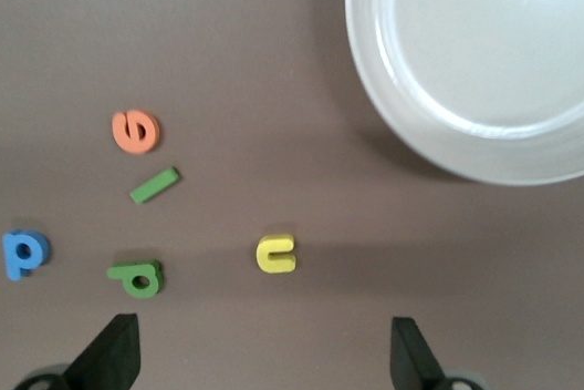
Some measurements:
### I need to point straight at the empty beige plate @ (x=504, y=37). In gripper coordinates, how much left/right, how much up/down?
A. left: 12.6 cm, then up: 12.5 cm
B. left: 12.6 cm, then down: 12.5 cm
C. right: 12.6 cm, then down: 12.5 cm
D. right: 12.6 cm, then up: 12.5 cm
D.

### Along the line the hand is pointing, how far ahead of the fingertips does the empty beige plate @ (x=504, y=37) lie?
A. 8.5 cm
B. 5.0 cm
A.

